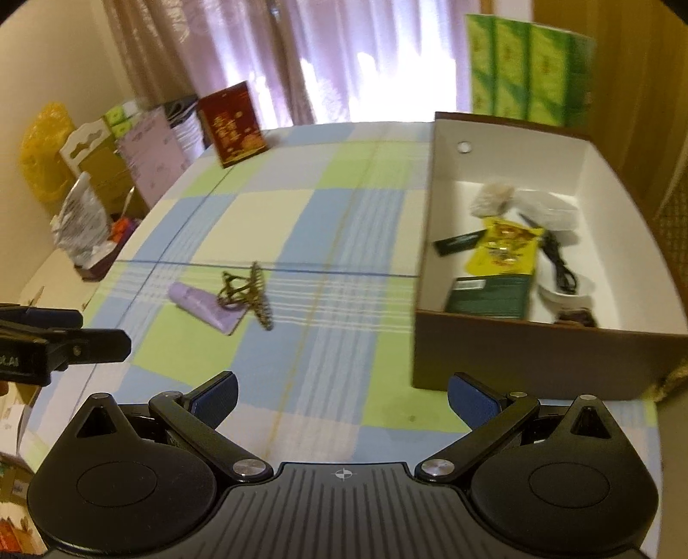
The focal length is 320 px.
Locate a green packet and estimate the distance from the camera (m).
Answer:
(488, 297), 0.291 m

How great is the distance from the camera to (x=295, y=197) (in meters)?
0.492

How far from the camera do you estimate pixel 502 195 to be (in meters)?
0.379

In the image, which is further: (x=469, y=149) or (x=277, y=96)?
(x=277, y=96)

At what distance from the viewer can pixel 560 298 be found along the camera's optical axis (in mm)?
270

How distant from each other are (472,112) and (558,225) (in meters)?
0.390

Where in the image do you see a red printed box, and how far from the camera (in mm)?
(232, 125), 541 mm

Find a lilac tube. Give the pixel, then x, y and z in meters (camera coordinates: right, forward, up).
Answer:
[202,306], at (-0.165, 0.355, -0.011)

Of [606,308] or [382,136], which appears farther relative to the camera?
[382,136]

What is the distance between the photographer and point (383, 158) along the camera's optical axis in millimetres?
528

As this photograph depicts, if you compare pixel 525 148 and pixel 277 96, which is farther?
pixel 277 96

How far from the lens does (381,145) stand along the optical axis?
56.1 centimetres

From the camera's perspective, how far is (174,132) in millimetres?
1224

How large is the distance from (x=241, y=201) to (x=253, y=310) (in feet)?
0.796

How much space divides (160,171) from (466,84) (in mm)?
1399

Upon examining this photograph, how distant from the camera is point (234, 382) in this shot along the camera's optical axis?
4.69 inches

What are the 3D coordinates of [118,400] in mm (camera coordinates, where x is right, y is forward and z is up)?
(-269, 304, -123)

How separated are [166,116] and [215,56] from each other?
0.402 m

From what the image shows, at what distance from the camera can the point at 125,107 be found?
1.002 meters

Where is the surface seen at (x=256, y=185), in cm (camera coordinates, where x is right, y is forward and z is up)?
(-15.4, 53.7, 19.9)

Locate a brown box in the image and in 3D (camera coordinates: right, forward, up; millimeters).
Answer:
(538, 357), at (134, 189, -41)

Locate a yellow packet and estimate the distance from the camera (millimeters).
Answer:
(503, 252), 329 millimeters
